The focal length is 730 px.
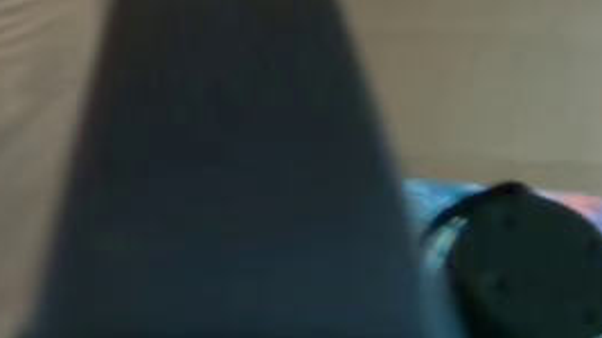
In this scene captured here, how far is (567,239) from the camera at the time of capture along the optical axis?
26.2 centimetres

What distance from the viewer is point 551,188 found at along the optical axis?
97.5 cm

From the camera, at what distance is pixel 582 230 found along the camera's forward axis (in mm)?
265

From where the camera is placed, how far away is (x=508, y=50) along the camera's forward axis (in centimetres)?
89.2

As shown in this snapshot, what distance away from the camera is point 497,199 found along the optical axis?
0.267m
